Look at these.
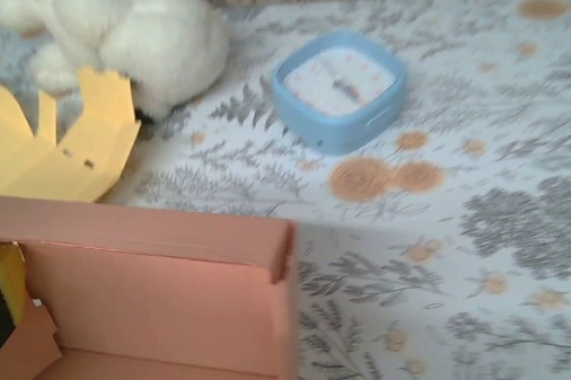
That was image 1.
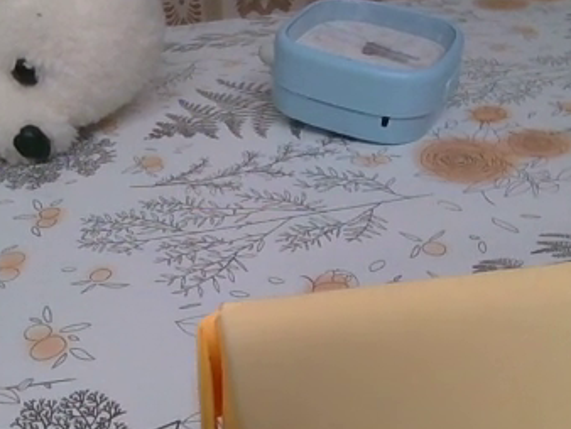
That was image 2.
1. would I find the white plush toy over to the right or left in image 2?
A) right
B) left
B)
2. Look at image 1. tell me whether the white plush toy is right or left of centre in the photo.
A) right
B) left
B)
